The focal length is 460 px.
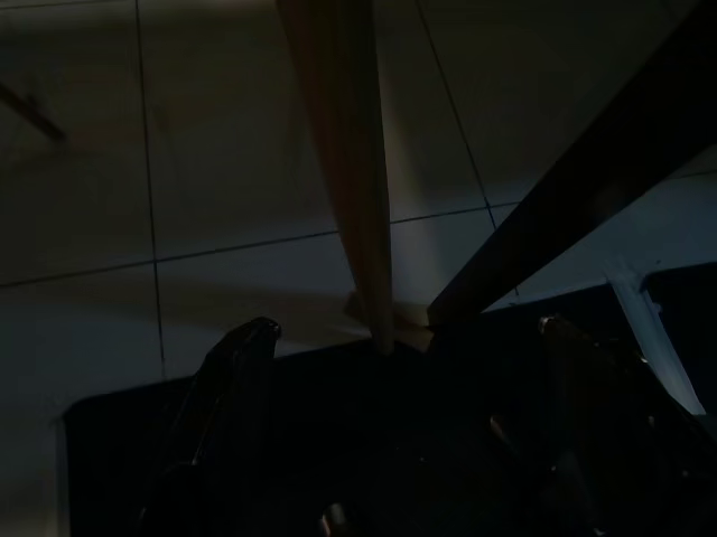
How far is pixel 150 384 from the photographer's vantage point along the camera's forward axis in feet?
2.13

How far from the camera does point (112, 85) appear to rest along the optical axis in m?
0.84

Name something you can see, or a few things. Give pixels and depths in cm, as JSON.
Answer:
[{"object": "tiled floor", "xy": [224, 168], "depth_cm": 80.1}]

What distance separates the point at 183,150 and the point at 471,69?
1.910ft

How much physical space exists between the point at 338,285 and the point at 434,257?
17.1cm

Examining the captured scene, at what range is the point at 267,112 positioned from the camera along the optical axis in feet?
2.75

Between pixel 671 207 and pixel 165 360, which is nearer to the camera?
pixel 165 360

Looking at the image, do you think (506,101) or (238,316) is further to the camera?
(506,101)

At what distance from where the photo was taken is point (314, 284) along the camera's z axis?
72.8 centimetres

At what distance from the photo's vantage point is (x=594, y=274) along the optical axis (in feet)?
2.56

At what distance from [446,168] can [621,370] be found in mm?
784

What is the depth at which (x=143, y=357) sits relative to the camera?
661mm

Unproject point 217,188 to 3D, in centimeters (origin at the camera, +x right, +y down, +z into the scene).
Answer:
(-26.0, -14.9, 78.7)

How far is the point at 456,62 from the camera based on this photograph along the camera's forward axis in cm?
90.3

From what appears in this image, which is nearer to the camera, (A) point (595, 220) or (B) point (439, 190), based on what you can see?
(A) point (595, 220)

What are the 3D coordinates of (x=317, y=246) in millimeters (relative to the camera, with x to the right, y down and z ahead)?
(-80, -44, 755)

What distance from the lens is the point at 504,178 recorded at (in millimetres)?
833

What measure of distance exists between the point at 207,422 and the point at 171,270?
0.71 m
